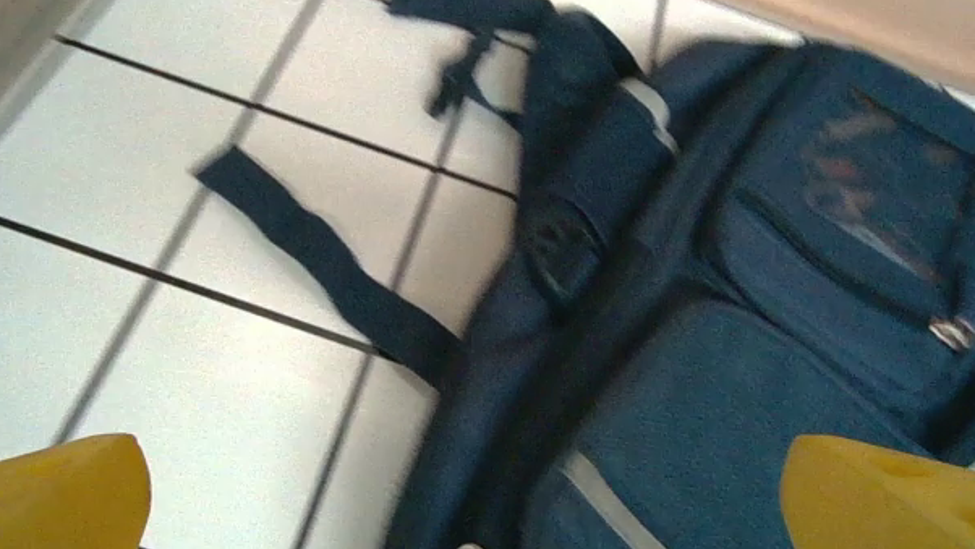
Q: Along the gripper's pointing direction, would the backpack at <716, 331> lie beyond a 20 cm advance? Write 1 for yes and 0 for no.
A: 0
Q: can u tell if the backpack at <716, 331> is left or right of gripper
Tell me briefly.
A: Easy: right.
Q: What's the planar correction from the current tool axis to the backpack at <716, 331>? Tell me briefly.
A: Move 10.1 cm right and 7.3 cm down.
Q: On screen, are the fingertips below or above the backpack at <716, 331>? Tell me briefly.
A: In the photo, the fingertips are below the backpack at <716, 331>.
